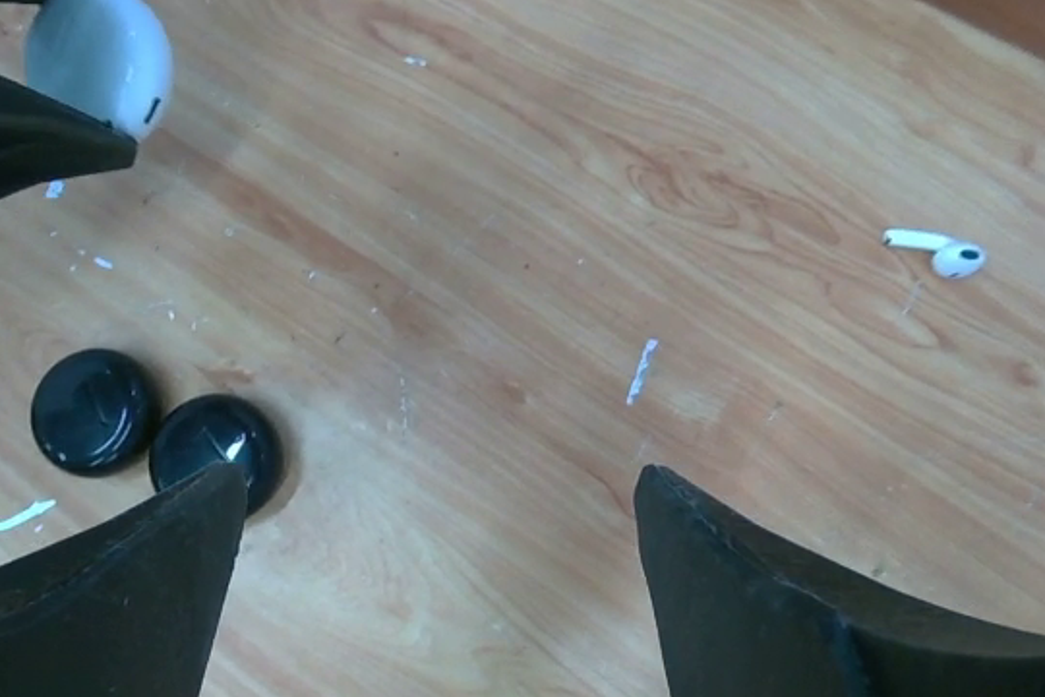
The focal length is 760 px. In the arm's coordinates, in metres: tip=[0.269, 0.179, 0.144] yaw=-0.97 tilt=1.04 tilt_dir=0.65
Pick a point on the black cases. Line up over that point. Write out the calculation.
Black cases: pixel (91, 413)
Where the gripper would land: (482, 501)
Gap right in the image ≈ -0.142 m
Gap up in the image ≈ 0.031 m
Image right, in the arm's axes = (cos(yaw), sin(yaw)) = (cos(-0.97), sin(-0.97)) = (0.565, -0.825)
Image up, in the arm's axes = (-sin(yaw), cos(yaw)) = (0.825, 0.565)
Move = gap right · image right + gap up · image up = -0.142 · (0.565, -0.825) + 0.031 · (0.825, 0.565) = (-0.055, 0.135) m
Target = tip + move = (0.269, 0.179) + (-0.055, 0.135) = (0.214, 0.314) m
Distance to move = √((-0.055)² + 0.135²) = 0.146 m
Lined up to begin with (within 0.02 m)? 0.146 ≥ 0.02, so no
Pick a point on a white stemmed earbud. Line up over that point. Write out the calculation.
White stemmed earbud: pixel (939, 252)
Where the gripper would land: (482, 501)
Gap right in the image ≈ 0.165 m
Gap up in the image ≈ 0.088 m
Image right, in the arm's axes = (cos(yaw), sin(yaw)) = (cos(-0.97), sin(-0.97)) = (0.565, -0.825)
Image up, in the arm's axes = (-sin(yaw), cos(yaw)) = (0.825, 0.565)
Move = gap right · image right + gap up · image up = 0.165 · (0.565, -0.825) + 0.088 · (0.825, 0.565) = (0.166, -0.086) m
Target = tip + move = (0.269, 0.179) + (0.166, -0.086) = (0.435, 0.093) m
Distance to move = √(0.166² + (-0.086)²) = 0.187 m
Lined up to begin with (within 0.02 m)? 0.187 ≥ 0.02, so no
